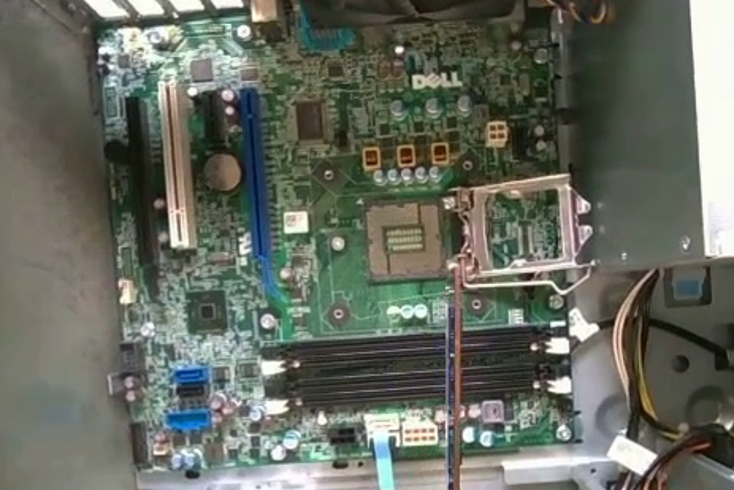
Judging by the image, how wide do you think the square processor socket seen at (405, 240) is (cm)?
3.9 cm.
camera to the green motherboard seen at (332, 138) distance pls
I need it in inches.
13.3 in.
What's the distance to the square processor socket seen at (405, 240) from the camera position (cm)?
33.9 cm.
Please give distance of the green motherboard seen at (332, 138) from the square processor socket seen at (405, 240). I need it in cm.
6.7 cm.
